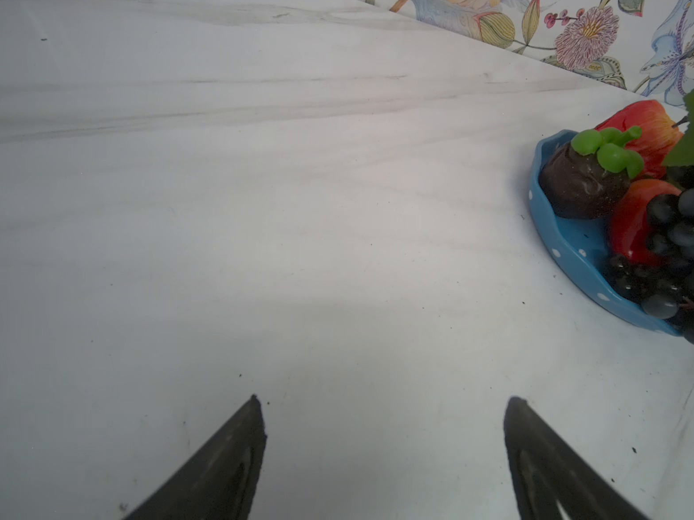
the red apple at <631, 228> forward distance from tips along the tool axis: 5 in
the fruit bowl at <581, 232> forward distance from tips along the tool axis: 6 in
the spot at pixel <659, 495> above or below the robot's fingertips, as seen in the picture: below
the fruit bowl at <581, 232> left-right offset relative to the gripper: 6 in to the right
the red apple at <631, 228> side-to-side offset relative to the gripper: 7 in to the right
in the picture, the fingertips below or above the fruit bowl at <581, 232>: below
